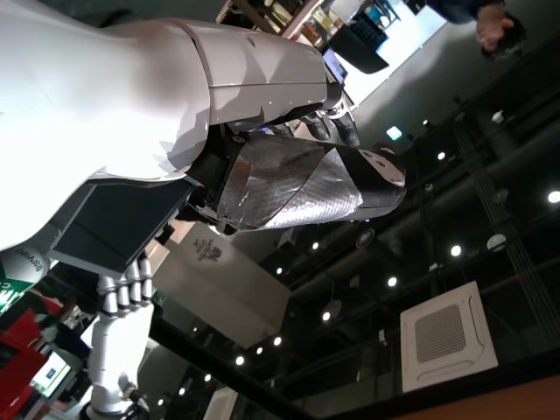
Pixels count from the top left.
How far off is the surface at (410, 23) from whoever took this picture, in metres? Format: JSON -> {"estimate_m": 5.95}
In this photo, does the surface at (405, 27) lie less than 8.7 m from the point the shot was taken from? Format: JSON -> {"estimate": true}
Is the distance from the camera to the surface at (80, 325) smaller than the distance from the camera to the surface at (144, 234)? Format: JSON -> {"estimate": false}
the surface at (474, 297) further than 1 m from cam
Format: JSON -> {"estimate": true}
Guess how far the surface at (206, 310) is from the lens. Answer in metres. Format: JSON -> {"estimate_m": 6.80}
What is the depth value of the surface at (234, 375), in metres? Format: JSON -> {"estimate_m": 0.84}
